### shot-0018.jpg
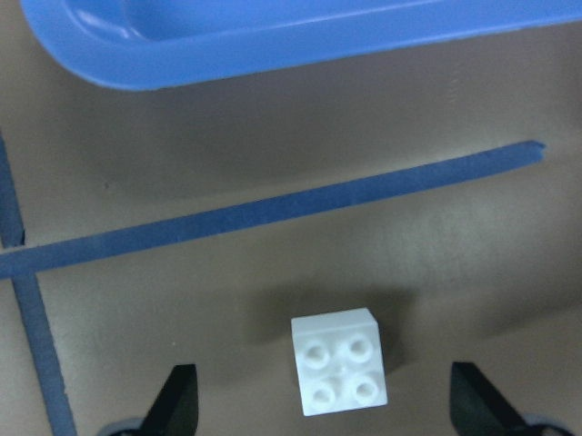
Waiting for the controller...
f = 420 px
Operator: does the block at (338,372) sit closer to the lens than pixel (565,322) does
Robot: Yep.
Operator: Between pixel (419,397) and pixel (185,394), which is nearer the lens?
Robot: pixel (185,394)
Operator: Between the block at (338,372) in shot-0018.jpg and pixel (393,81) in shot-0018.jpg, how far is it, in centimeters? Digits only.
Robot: 11.6
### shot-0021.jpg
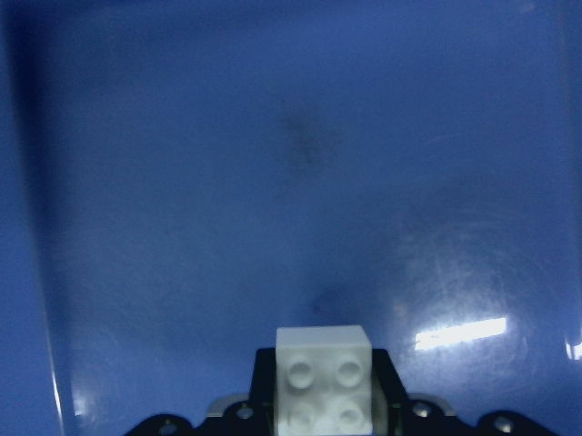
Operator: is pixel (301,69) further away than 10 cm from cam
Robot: Yep.
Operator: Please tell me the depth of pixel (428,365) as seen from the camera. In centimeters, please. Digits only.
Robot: 17.0
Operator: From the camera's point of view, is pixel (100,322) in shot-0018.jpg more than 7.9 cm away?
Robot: Yep.
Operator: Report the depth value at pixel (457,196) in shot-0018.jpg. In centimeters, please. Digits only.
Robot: 17.5
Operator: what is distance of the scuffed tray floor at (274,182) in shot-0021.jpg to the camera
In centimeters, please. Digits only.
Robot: 16.6
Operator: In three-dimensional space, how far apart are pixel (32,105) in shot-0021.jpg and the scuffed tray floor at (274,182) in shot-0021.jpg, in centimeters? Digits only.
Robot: 9.8
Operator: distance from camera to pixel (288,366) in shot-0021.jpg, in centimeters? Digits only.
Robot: 13.7
